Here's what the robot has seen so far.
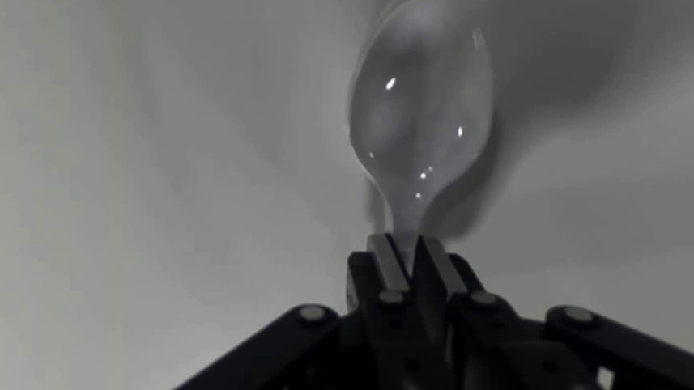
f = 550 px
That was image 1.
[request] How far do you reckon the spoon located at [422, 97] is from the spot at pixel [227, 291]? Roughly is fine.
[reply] About 9 cm
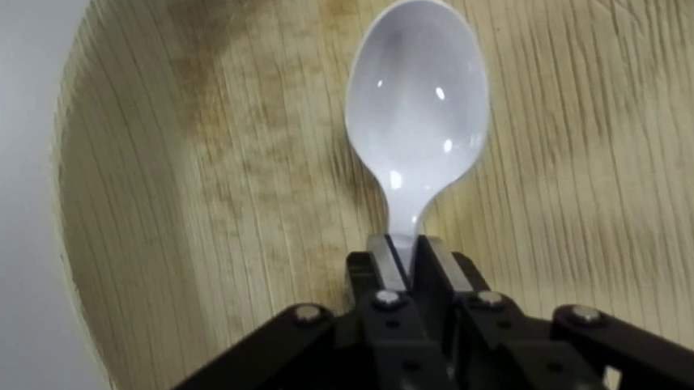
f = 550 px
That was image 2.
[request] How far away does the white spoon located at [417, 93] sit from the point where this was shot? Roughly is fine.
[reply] About 17 cm
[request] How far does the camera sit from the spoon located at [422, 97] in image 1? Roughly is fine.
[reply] About 16 cm
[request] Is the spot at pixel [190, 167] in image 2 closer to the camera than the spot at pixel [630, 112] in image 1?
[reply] No
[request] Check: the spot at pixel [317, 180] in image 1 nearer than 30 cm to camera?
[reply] Yes
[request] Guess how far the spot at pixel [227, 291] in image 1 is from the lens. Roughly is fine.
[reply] About 18 cm
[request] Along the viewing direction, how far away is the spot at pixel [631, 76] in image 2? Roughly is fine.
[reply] About 16 cm
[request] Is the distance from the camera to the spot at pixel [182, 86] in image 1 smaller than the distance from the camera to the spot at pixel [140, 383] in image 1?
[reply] Yes
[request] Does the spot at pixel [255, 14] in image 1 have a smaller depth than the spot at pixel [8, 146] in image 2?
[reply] Yes
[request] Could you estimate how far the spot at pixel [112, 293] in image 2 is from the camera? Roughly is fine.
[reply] About 20 cm
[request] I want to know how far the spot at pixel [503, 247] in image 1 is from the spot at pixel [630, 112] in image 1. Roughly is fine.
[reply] About 5 cm
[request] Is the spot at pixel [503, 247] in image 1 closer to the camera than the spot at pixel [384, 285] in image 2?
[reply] No
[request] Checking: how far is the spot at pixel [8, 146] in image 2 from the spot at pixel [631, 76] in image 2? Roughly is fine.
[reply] About 22 cm
